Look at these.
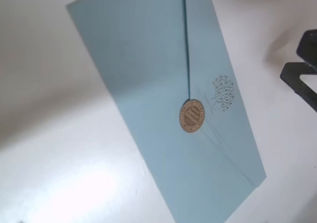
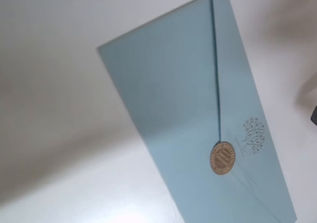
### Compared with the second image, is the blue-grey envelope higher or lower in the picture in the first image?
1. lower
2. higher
2

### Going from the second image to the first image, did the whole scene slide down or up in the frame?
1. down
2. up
2

